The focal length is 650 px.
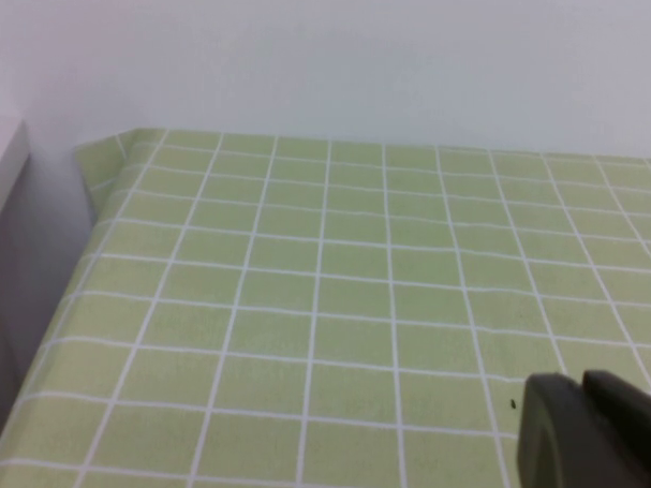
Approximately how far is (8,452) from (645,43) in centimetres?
53.2

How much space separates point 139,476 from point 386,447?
118 mm

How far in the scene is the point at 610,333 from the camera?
1.351ft

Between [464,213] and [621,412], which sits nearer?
[621,412]

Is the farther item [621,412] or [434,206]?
[434,206]

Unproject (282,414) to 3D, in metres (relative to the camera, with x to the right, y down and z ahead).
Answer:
(-0.022, 0.088, 0.332)

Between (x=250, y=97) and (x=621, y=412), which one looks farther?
(x=250, y=97)

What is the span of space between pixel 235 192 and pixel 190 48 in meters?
0.127

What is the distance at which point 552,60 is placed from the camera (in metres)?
0.541

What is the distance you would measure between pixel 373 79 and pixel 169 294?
262mm

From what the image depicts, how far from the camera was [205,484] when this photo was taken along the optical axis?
294 mm

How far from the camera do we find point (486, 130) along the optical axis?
0.578 meters

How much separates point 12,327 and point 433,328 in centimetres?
51.4

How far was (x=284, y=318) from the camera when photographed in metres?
0.391

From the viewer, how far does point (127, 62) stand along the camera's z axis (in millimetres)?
535

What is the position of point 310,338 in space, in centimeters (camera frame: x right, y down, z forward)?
(-0.9, 5.5, 38.0)

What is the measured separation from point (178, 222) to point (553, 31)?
0.330 metres

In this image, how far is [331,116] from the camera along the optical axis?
567 millimetres

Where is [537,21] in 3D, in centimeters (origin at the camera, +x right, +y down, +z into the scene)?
(16.6, -17.4, 52.1)

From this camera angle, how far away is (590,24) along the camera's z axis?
0.523 meters

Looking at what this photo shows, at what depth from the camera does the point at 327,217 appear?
0.485 m
